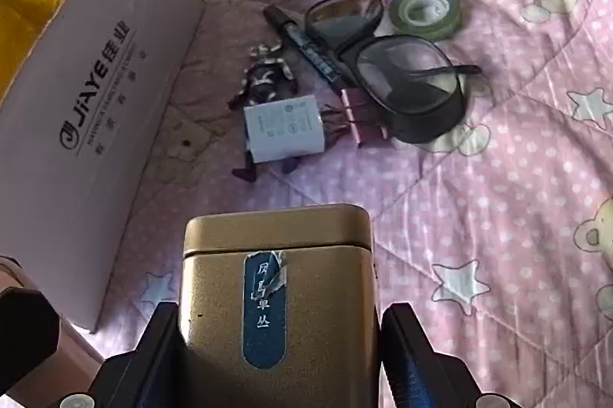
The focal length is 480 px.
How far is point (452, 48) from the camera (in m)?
0.272
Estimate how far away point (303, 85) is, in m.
0.313
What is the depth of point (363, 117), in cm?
25.9
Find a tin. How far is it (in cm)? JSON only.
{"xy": [277, 306], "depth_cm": 10.2}
